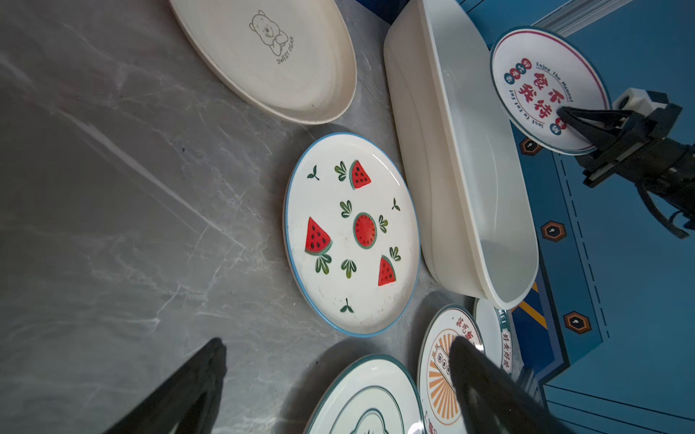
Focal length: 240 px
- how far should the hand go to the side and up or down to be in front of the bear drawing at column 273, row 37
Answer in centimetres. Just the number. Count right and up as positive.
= (-6.4, +12.8)
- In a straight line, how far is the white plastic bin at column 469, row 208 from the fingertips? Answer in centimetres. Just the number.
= 25.9
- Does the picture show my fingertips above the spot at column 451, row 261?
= no
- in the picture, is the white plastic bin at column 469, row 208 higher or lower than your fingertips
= higher
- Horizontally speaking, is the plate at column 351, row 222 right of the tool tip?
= yes
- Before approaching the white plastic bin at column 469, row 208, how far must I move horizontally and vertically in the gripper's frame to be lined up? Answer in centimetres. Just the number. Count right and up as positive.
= (+16.0, -3.9)
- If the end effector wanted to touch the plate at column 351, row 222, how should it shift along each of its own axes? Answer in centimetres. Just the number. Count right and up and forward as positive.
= (+1.7, -4.7, +18.5)
